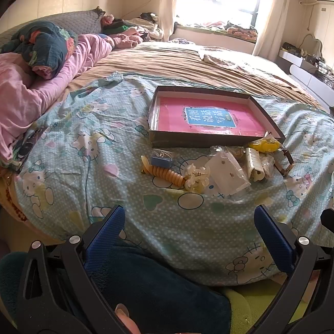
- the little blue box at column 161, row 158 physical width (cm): 3
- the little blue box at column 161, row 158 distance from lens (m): 0.24
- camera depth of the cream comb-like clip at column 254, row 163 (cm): 25
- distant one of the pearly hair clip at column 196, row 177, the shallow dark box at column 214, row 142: shallow dark box
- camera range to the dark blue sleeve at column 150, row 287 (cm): 14
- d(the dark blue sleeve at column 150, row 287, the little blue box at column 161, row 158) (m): 0.18
